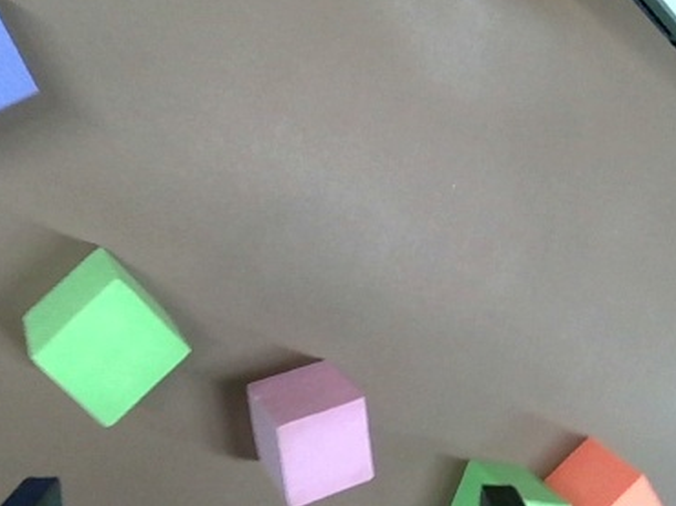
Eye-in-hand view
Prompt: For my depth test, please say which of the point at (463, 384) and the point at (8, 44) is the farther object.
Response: point at (463, 384)

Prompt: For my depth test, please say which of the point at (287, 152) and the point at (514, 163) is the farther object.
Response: point at (514, 163)

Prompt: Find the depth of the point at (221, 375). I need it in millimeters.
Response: 464

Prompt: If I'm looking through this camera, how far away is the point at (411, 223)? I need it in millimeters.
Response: 495

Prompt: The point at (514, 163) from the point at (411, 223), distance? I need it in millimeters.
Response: 92

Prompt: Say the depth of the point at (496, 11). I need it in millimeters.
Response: 477

